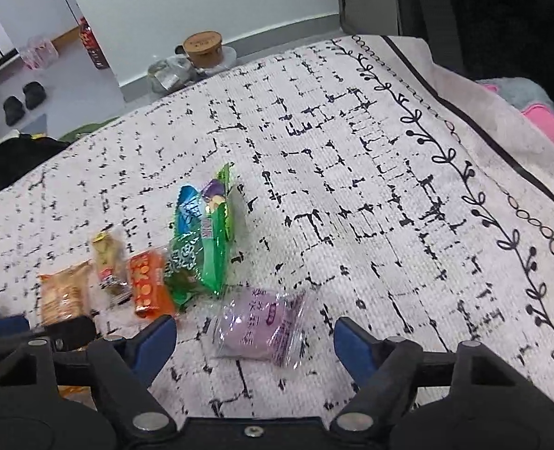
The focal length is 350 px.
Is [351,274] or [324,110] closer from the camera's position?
[351,274]

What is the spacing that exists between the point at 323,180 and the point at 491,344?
0.157 metres

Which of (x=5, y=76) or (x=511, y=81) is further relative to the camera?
(x=5, y=76)

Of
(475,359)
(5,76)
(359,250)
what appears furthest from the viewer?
(5,76)

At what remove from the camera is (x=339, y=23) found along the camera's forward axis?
125.8cm

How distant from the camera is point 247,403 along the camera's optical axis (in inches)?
7.04

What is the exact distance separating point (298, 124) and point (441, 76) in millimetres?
136

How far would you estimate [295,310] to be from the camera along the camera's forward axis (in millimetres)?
186

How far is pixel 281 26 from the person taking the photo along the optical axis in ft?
3.954

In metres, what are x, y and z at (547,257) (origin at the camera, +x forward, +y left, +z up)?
(0.167, -0.168, -0.018)

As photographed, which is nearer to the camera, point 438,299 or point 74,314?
point 438,299

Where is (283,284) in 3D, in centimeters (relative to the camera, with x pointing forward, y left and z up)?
(20.9, -0.4, -3.6)

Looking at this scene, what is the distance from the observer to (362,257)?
20.0cm

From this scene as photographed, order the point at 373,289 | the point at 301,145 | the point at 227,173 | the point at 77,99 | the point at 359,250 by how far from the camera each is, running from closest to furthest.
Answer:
the point at 373,289
the point at 359,250
the point at 227,173
the point at 301,145
the point at 77,99

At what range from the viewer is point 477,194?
0.676ft

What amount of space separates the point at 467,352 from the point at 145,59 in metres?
1.381

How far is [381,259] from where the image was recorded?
20.5 centimetres

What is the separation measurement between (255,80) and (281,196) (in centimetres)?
15.7

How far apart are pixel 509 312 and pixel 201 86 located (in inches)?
13.35

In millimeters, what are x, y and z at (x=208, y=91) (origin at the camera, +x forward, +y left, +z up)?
(323, 66, 133)

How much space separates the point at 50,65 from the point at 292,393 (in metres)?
2.363

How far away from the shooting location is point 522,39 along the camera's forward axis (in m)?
0.200

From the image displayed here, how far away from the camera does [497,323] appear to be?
0.534 feet
